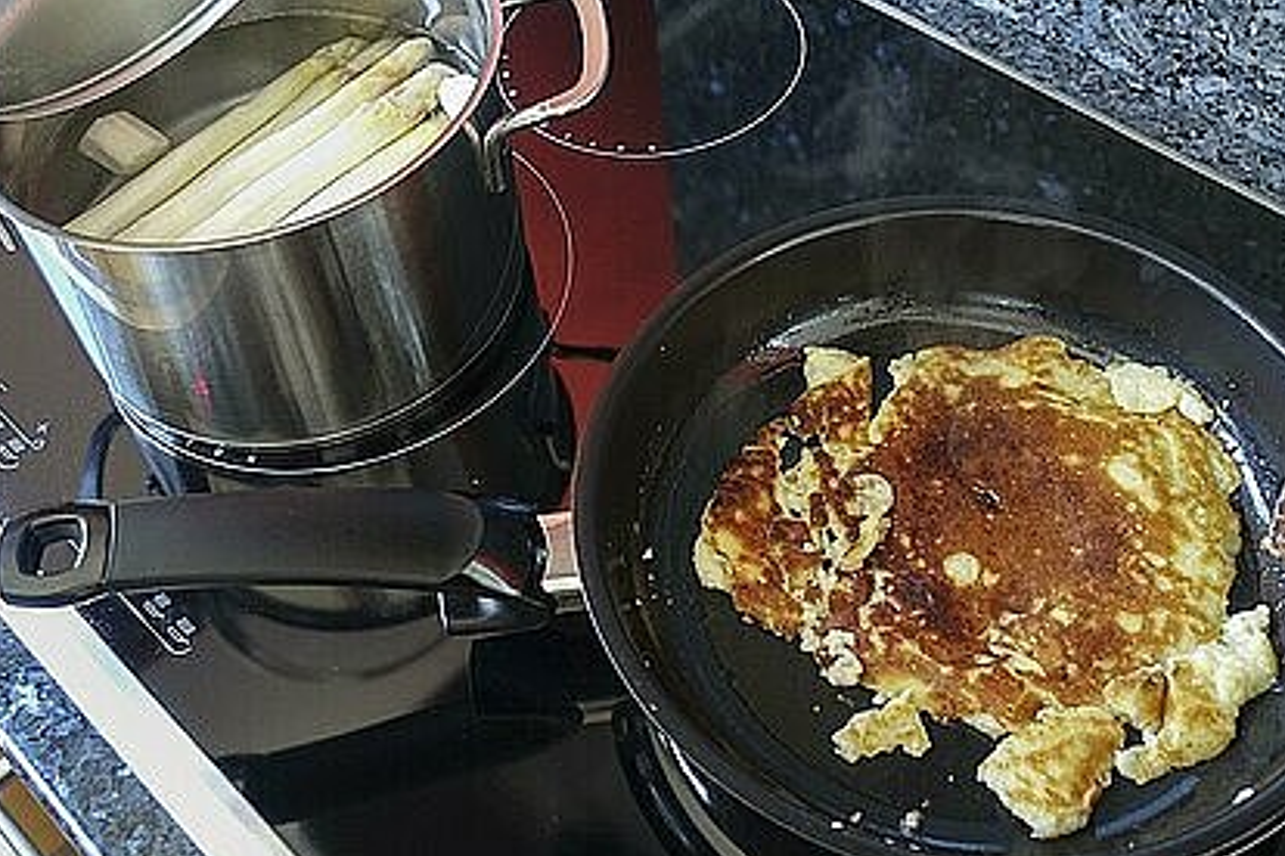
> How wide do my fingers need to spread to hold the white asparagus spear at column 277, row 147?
17 mm
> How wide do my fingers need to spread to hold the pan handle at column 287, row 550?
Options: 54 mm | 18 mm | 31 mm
31 mm
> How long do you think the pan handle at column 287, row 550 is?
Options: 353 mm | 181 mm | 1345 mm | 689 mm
181 mm
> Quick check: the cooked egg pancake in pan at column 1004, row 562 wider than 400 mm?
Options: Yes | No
No
